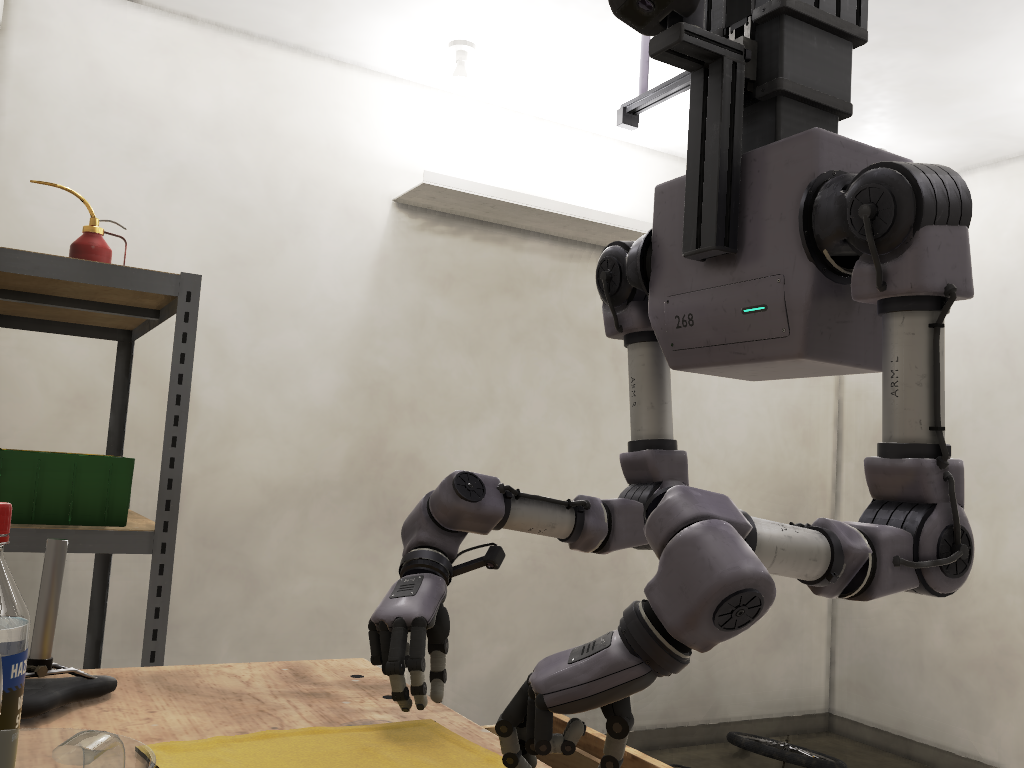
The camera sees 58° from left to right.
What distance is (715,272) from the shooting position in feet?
3.76

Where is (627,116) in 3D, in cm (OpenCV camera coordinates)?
(39.4, -91.2, 318.3)

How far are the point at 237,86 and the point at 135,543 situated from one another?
2.22 m

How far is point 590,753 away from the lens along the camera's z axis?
4.179ft

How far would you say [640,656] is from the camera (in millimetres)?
746

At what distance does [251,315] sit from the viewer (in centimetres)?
335.9

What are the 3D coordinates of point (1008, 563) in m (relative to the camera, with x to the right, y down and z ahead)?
(2.095, 0.757, 3.937)

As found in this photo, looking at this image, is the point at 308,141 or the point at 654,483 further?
the point at 308,141

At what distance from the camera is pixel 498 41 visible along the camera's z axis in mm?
3328

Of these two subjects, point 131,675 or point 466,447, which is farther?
point 466,447

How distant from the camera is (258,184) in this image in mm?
3396

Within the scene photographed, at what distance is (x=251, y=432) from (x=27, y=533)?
177.9cm

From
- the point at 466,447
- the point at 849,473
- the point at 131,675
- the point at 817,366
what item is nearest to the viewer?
the point at 817,366

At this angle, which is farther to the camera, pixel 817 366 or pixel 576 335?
pixel 576 335

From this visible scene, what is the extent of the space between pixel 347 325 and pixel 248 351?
1.270 feet

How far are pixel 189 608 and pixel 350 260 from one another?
4.528ft

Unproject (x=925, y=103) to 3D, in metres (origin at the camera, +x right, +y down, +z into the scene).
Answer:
(1.601, -1.086, 3.612)

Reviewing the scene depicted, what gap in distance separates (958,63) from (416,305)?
7.029 ft

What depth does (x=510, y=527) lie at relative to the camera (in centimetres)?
118.3

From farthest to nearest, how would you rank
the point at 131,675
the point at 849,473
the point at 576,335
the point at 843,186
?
the point at 849,473, the point at 576,335, the point at 131,675, the point at 843,186

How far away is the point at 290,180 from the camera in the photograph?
3.46 metres

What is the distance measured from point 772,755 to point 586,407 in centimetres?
160.3

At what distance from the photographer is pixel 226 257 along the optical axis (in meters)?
3.33
